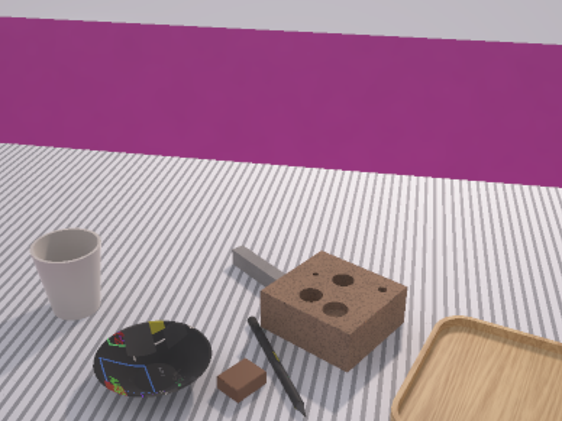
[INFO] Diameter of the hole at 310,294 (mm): 23
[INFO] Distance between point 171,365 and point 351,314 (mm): 173
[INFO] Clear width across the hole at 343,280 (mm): 22
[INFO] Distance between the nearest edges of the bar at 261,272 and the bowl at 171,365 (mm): 118
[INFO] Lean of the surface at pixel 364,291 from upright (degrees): 90
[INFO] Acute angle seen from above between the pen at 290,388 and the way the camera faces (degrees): 21
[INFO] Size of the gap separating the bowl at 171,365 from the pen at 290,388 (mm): 55
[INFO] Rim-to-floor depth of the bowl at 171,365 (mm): 24
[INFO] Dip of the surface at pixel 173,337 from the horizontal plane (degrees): 39
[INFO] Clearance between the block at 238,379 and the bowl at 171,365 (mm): 13
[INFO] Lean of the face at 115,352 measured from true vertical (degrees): 51
